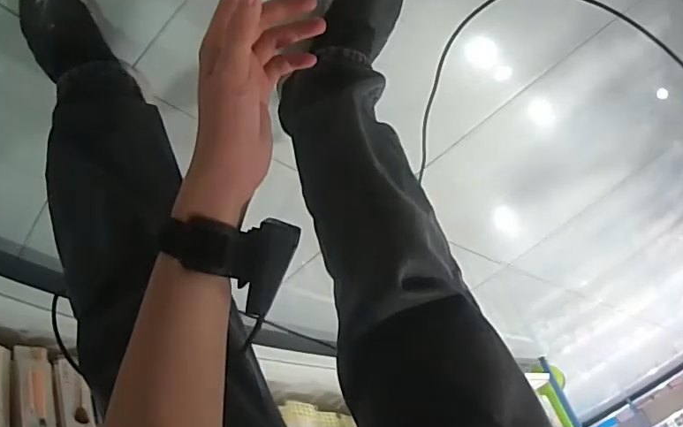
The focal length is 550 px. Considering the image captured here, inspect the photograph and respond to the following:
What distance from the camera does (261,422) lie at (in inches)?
19.07

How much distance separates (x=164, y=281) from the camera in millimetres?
361

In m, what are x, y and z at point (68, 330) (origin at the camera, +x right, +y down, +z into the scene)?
(-0.276, 0.117, 0.480)

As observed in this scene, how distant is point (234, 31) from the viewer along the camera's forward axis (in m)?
0.346

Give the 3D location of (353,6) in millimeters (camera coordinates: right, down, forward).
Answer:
(7, -283, 716)

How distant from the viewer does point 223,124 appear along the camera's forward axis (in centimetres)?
35.7

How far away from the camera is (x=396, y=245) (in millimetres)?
516

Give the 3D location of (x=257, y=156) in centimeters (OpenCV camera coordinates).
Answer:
(-6.2, -3.9, 39.4)

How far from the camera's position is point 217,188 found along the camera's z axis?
371 mm

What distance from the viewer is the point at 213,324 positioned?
0.379 metres

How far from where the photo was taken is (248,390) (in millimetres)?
506

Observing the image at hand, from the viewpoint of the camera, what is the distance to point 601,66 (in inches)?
40.35
